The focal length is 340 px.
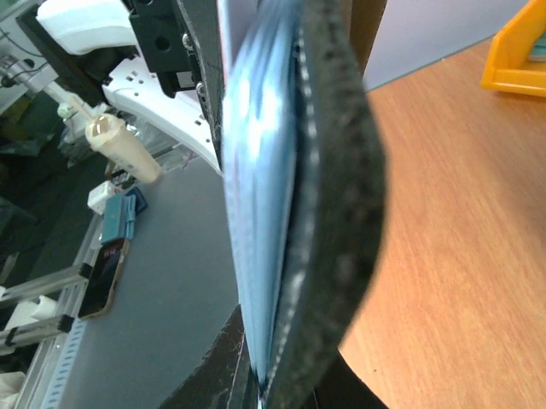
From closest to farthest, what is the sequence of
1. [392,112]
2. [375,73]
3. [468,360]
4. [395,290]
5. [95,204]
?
1. [468,360]
2. [395,290]
3. [392,112]
4. [375,73]
5. [95,204]

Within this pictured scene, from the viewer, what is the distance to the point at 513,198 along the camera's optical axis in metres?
0.388

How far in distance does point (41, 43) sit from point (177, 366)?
1.447 feet

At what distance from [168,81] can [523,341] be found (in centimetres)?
37.0

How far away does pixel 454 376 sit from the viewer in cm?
31.6

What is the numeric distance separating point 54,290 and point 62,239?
2.459 m

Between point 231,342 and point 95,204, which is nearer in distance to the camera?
point 231,342

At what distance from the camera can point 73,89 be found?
1.446 ft

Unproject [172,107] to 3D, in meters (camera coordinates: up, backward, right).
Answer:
(0.122, -0.431, -0.126)

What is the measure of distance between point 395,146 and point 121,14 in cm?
40.7

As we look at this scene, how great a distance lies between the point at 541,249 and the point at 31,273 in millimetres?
3314

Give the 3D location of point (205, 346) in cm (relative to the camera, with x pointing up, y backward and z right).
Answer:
(-20.2, -46.8, -9.2)

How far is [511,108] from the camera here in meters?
0.462

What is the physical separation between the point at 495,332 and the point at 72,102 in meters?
1.390

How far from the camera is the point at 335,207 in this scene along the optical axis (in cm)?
5.2

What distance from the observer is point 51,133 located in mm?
4980

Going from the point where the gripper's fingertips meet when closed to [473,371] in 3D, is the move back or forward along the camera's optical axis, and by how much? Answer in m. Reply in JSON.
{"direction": "forward", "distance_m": 0.215}

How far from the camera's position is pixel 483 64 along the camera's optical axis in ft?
1.761

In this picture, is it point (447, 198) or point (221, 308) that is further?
point (221, 308)

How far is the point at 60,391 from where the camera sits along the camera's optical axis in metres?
0.550

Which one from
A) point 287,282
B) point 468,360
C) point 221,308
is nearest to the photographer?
point 287,282

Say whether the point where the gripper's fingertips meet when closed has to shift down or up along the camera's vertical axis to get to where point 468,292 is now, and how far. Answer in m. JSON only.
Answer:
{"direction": "down", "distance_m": 0.062}

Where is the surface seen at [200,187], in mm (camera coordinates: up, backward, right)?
(30, -705, -148)

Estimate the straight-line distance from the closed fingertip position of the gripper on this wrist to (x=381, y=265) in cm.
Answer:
35.3

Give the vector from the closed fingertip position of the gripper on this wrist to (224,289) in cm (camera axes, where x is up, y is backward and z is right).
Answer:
(-10.0, -41.8, -7.1)

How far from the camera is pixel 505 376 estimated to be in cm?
29.9

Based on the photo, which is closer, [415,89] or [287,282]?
[287,282]
